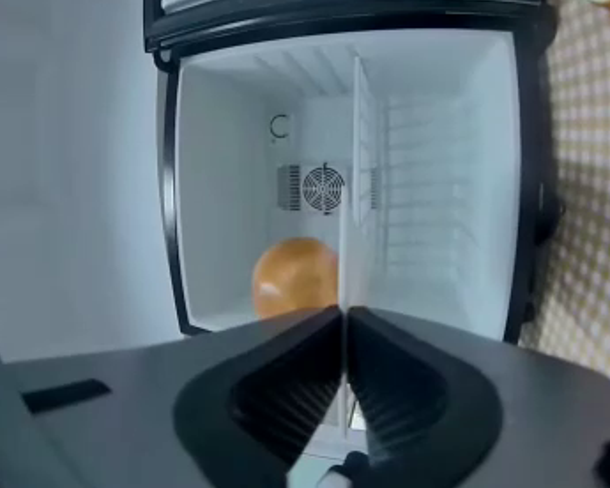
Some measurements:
Operator: What's the range from the camera to the surface at x=480, y=244?
Robot: Close to 32.6 centimetres.
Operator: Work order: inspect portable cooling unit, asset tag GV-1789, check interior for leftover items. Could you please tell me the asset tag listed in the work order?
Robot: GV-1789
Operator: What depth does the camera see the surface at x=160, y=43 at?
Robot: Somewhere near 25.1 centimetres.
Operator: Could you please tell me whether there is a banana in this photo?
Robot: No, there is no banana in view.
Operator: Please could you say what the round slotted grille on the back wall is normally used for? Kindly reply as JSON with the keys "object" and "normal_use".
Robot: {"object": "round slotted grille", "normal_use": "letting air flow through while covering a fan or vent"}
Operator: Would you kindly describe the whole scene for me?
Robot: The camera looks past a dark gripper into an open white compartment with a black rim, which looks like a small cooler or fridge. A thin white divider splits the inside, and a rounded, shiny orange-brown item sits on the left of it. A checked fabric is visible along the right edge of the photo.
